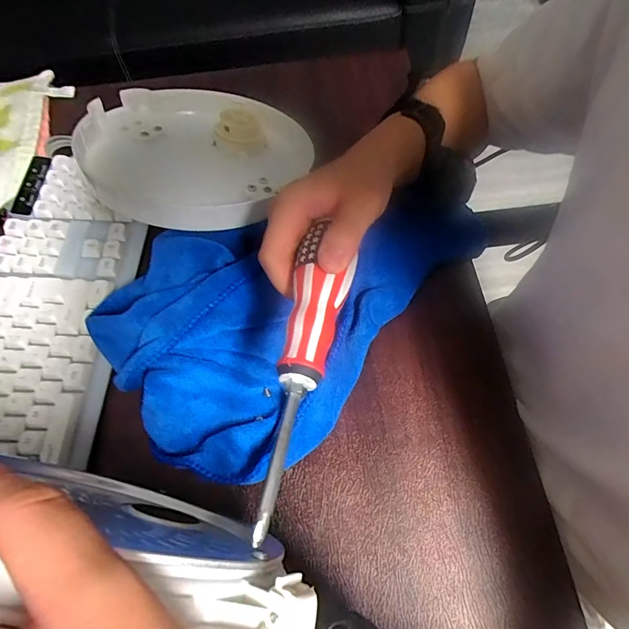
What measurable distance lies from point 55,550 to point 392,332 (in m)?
0.274

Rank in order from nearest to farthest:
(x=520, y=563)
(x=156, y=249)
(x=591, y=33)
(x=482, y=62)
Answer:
(x=591, y=33) < (x=520, y=563) < (x=156, y=249) < (x=482, y=62)

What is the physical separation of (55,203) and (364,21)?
116.4cm

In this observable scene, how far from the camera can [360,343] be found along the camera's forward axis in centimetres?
31.8

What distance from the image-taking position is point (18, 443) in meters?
0.299

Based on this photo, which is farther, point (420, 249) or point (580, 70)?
point (420, 249)

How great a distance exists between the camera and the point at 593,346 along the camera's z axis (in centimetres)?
21.2

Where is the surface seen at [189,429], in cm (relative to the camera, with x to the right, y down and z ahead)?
(-9.3, 8.6, 30.3)

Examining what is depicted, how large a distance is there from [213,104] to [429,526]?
1.464 feet

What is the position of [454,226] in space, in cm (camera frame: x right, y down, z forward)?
(12.0, -7.6, 34.6)

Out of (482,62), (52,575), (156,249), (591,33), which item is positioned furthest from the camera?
(482,62)

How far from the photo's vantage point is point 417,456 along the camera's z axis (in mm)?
300

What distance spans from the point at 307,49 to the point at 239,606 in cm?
132.4

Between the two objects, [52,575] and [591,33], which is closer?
[52,575]

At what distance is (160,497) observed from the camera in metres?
0.280

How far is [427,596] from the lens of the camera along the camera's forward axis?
266 millimetres

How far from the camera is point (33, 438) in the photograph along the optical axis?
29.9 centimetres

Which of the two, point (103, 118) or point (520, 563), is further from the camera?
point (103, 118)

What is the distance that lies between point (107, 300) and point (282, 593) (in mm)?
272

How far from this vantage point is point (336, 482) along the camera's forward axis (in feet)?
0.972

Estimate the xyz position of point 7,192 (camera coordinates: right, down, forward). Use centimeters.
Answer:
(-32.1, -12.8, 42.4)

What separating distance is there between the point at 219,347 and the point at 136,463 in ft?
0.363

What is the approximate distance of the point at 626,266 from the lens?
0.184 meters
